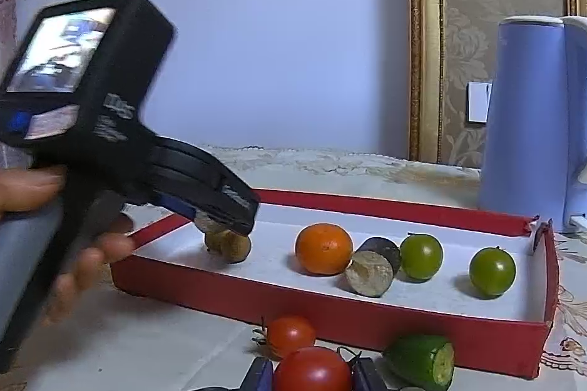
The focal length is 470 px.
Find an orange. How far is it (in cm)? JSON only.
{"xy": [322, 248], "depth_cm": 35.2}
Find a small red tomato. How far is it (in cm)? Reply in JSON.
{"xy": [311, 381], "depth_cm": 13.0}
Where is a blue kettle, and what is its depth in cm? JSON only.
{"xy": [562, 79], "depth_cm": 40.5}
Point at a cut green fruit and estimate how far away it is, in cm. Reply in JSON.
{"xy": [423, 361], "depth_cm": 22.2}
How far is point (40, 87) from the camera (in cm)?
16.5
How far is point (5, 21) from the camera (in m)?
1.146
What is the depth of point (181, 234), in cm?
42.4
